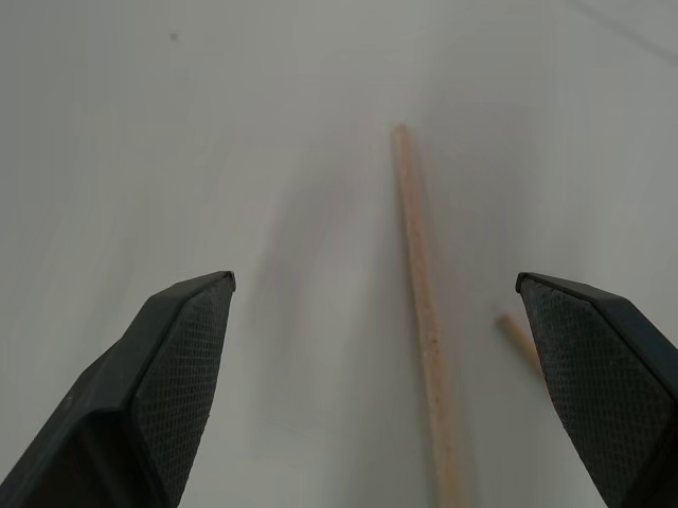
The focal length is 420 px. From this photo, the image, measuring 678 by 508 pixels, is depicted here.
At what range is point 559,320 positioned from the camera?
8.5 centimetres

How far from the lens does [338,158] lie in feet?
0.521

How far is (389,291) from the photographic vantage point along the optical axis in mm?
148

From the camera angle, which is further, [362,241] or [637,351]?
[362,241]

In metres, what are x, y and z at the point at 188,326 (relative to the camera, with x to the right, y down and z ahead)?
(-0.026, 0.012, 0.074)

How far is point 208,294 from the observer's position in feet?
0.279

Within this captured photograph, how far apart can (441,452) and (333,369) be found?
0.043 meters

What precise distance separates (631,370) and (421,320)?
84 millimetres

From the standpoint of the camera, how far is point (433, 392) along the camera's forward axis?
0.140 m

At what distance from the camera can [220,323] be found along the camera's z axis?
9.5cm

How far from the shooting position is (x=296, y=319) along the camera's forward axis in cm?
14.2

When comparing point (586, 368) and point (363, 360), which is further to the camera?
point (363, 360)

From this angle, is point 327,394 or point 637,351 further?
point 327,394

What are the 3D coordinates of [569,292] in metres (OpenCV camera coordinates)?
(0.046, 0.007, 0.082)

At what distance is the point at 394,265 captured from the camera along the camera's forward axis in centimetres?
15.1

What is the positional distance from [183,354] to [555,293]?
73 mm

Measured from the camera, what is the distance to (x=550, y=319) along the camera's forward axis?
8.9 cm

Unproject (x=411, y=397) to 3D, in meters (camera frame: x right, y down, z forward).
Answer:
(0.024, 0.047, 0.139)

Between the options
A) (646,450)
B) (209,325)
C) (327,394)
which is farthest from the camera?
(327,394)

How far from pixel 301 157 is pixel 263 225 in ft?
0.100

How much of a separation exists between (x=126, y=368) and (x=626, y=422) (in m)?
0.076

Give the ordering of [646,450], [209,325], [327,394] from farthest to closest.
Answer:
[327,394]
[209,325]
[646,450]
